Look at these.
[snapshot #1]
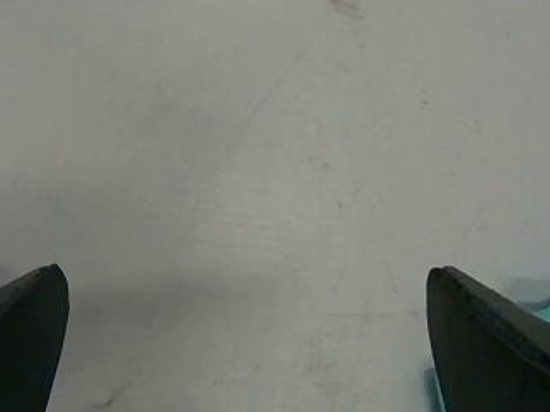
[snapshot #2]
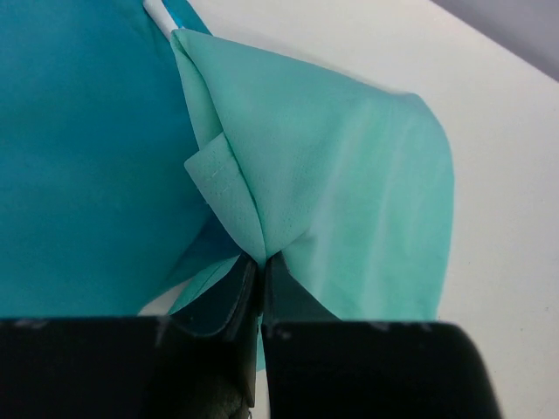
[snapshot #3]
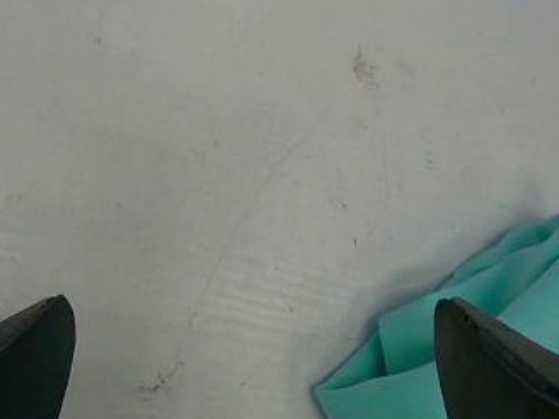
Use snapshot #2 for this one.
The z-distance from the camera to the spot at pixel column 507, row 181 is 32.2 centimetres.
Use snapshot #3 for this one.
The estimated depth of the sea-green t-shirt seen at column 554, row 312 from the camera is 30.0 centimetres.
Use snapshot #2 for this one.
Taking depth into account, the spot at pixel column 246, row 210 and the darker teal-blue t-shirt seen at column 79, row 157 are 9.9 centimetres apart.
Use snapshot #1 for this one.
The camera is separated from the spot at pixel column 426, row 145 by 29.3 centimetres.
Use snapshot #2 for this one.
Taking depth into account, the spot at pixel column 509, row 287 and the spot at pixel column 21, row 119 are 40.9 centimetres apart.
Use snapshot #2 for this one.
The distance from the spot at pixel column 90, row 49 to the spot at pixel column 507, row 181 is 35.0 centimetres.
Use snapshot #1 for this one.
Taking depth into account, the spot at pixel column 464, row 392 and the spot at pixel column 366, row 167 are 15.8 centimetres apart.
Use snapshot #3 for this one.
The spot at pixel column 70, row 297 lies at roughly 22.4 centimetres from the camera.
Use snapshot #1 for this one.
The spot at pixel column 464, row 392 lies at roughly 12.2 centimetres from the camera.
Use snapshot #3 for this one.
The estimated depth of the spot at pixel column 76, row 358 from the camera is 22.3 centimetres.
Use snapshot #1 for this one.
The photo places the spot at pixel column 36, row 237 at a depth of 19.4 centimetres.
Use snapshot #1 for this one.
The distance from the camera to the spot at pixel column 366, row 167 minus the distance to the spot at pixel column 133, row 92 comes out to 6.0 centimetres.
